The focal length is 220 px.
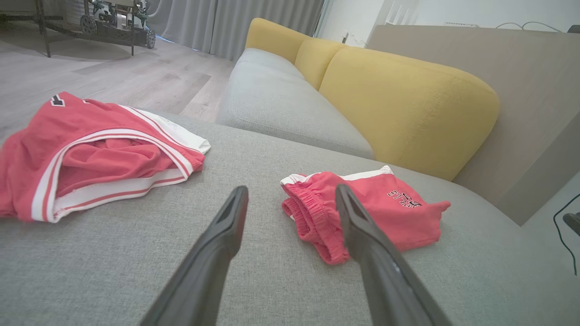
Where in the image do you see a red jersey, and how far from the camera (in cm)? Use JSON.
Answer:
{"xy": [90, 153], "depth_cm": 22.9}

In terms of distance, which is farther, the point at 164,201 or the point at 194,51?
the point at 194,51

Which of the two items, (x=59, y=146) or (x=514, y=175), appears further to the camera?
(x=514, y=175)

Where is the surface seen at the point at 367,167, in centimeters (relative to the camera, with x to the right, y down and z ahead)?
(18.2, 2.5, 50.3)

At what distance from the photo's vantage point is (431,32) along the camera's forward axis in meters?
1.107

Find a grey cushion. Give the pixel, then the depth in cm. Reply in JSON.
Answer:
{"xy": [271, 290], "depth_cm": 21.0}

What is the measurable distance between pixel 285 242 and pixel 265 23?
2.588m

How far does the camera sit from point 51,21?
5.864 feet

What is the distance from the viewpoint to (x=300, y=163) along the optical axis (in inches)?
16.45

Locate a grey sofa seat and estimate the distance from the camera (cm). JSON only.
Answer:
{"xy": [280, 104], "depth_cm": 78.3}

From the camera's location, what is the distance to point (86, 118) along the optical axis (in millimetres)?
260

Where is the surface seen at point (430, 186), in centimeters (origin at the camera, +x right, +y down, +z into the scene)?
(35.1, 7.5, 53.6)

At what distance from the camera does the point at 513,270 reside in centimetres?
35.6

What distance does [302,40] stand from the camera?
238.3cm

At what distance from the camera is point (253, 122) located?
65.6 centimetres

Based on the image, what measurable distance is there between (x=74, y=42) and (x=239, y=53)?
182.5cm

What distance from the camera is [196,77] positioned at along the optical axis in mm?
1956

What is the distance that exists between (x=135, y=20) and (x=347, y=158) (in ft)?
8.869

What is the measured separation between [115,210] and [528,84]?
41.85 inches

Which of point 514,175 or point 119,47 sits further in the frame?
point 119,47
